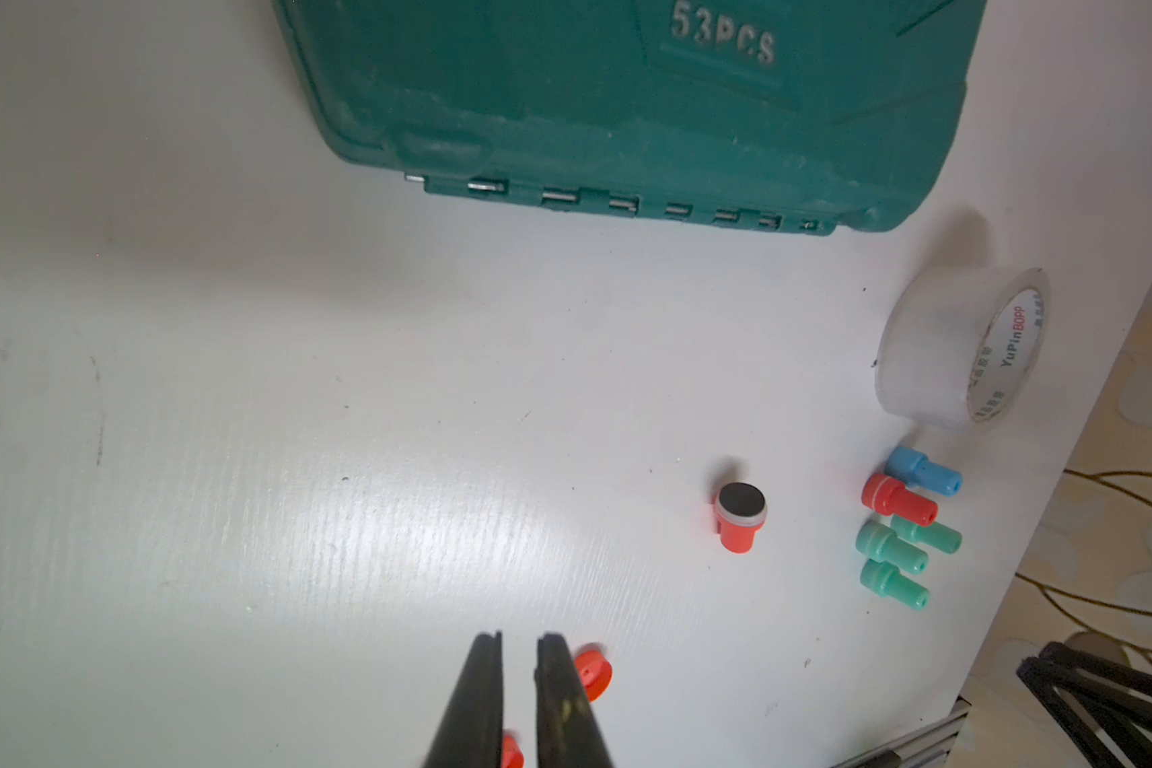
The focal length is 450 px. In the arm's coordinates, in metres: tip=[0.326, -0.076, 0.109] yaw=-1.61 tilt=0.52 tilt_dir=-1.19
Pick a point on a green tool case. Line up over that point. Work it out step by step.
Green tool case: at (731, 113)
Going straight down, the gripper lands at: (408, 481)
Error right in the image ≈ 0.087 m
Error up in the image ≈ 0.115 m
Image right, in the arm's axes = (cos(yaw), sin(yaw)) = (cos(-1.61), sin(-1.61)) = (-0.039, -0.999)
Image up, in the arm's axes = (-sin(yaw), cos(yaw)) = (0.999, -0.039)
Move = error right * image right + error up * image up = 0.087 * (-0.039, -0.999) + 0.115 * (0.999, -0.039) = (0.111, -0.091) m
Target = tip + move = (0.326, -0.076) + (0.111, -0.091) = (0.437, -0.167) m
Distance to move = sqrt(0.111^2 + (-0.091)^2) = 0.144 m
Lined up before the move (within 0.02 m)? 0.144 >= 0.02, so no
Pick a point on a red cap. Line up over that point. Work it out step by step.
Red cap: at (888, 497)
Going straight down, the gripper lands at: (408, 481)
Error right in the image ≈ 0.333 m
Error up in the image ≈ -0.073 m
Image right, in the arm's axes = (cos(yaw), sin(yaw)) = (cos(-1.61), sin(-1.61)) = (-0.039, -0.999)
Image up, in the arm's axes = (-sin(yaw), cos(yaw)) = (0.999, -0.039)
Move = error right * image right + error up * image up = 0.333 * (-0.039, -0.999) + (-0.073) * (0.999, -0.039) = (-0.086, -0.330) m
Target = tip + move = (0.326, -0.076) + (-0.086, -0.330) = (0.240, -0.406) m
Distance to move = sqrt((-0.086)^2 + (-0.330)^2) = 0.341 m
Lined up before the move (within 0.02 m)? 0.341 >= 0.02, so no
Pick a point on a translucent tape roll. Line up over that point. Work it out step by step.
Translucent tape roll: at (969, 318)
Going straight down, the gripper lands at: (408, 481)
Error right in the image ≈ 0.314 m
Error up in the image ≈ 0.049 m
Image right, in the arm's axes = (cos(yaw), sin(yaw)) = (cos(-1.61), sin(-1.61)) = (-0.039, -0.999)
Image up, in the arm's axes = (-sin(yaw), cos(yaw)) = (0.999, -0.039)
Move = error right * image right + error up * image up = 0.314 * (-0.039, -0.999) + 0.049 * (0.999, -0.039) = (0.037, -0.316) m
Target = tip + move = (0.326, -0.076) + (0.037, -0.316) = (0.363, -0.392) m
Distance to move = sqrt(0.037^2 + (-0.316)^2) = 0.318 m
Lined up before the move (within 0.02 m)? 0.318 >= 0.02, so no
